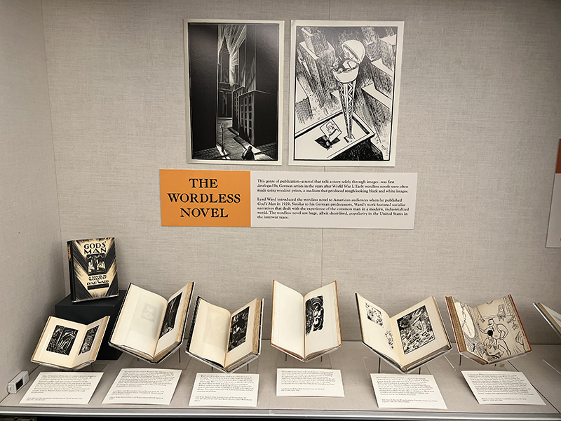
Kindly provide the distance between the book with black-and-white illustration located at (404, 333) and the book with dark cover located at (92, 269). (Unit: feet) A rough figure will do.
Around 3 feet.

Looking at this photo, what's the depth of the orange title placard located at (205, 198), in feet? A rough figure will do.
Around 5 feet.

